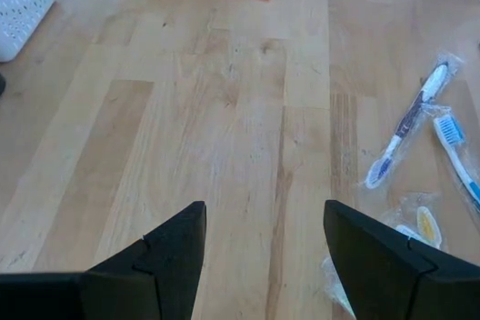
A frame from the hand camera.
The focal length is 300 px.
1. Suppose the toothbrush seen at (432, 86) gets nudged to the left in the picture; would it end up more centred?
yes
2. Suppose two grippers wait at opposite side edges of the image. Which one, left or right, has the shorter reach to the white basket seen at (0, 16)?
left
